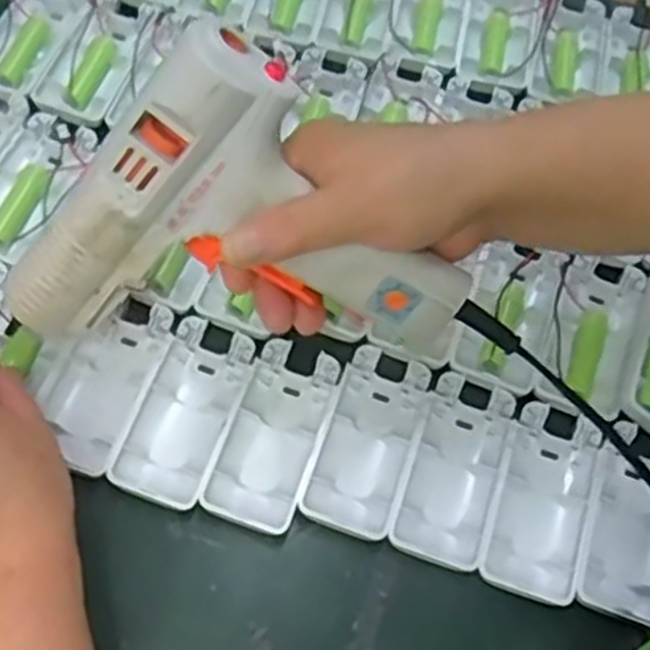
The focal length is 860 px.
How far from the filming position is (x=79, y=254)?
0.376 meters

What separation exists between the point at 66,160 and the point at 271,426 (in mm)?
195

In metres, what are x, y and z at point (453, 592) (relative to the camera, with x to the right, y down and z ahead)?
(0.062, 0.128, 0.416)

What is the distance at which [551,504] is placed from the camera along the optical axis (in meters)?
0.439

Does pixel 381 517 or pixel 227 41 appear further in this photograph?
pixel 381 517

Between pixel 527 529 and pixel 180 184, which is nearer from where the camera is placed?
pixel 180 184

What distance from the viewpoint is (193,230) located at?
373 mm

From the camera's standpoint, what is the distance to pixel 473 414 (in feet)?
1.484

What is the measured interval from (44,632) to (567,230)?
266 millimetres

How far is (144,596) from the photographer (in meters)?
0.404

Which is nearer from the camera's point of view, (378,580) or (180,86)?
(180,86)

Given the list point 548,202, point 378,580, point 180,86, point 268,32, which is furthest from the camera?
point 268,32

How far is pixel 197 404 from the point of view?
443mm

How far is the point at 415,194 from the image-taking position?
0.353 m

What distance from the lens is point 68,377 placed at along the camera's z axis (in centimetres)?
44.5

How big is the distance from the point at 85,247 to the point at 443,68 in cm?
28.1

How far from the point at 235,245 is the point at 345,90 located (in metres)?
0.230

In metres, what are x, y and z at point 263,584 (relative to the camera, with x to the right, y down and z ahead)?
(-0.029, 0.123, 0.411)

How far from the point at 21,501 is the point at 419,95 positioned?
1.105 feet

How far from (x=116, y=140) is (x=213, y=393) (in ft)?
0.479

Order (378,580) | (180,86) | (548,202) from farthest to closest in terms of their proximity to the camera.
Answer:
(378,580)
(548,202)
(180,86)

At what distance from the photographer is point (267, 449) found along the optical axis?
0.435 m

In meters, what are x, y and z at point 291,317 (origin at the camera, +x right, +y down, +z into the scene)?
(-0.015, -0.003, 0.396)
